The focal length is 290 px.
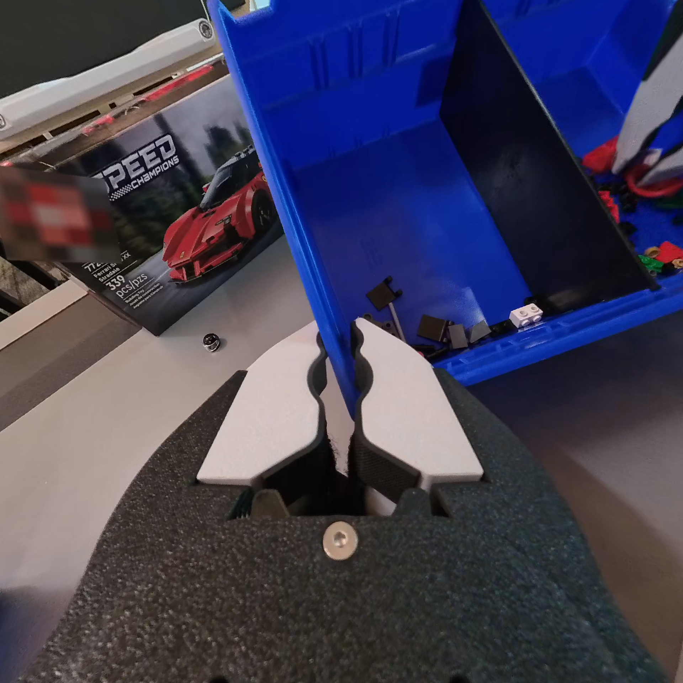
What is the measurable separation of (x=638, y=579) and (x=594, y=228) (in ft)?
0.517

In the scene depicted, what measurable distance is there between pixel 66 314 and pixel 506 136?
462 mm

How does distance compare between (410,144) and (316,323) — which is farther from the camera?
(410,144)

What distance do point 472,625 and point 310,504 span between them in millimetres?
142

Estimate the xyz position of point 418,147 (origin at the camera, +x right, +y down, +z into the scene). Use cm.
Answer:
(6.3, -15.7, 23.2)

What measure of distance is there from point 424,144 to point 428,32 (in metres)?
0.064

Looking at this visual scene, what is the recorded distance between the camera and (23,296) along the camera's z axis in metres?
1.836

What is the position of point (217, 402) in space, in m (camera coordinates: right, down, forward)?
(-0.036, 0.018, 0.084)

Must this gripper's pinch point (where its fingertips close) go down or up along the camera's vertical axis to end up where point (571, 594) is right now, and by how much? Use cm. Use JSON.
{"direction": "down", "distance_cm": 4.9}

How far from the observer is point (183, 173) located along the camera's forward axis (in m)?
0.229

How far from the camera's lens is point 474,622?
4.1 cm

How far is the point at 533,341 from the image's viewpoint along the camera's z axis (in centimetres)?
12.4

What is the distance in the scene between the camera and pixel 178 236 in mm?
248

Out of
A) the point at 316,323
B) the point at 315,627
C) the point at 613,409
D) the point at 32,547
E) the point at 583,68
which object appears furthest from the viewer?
the point at 583,68

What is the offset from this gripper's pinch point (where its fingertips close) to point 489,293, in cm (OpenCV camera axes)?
(10.6, -2.6, 5.9)

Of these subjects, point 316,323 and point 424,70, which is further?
point 424,70

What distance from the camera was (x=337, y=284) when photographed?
0.217m

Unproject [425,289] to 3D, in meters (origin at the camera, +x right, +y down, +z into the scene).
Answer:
(0.062, -0.038, 0.210)

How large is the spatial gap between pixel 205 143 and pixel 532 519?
29.9 cm

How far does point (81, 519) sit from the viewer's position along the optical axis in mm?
191

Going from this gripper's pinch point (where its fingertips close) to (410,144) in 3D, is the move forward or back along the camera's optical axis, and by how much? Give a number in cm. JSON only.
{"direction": "forward", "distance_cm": 8.9}

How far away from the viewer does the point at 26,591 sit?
17.1cm

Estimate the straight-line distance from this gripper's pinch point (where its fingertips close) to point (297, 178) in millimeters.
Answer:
160

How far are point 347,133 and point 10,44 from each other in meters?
0.258

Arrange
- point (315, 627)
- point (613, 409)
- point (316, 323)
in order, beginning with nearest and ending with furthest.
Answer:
1. point (315, 627)
2. point (316, 323)
3. point (613, 409)

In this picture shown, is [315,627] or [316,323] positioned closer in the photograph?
[315,627]

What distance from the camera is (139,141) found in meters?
0.201
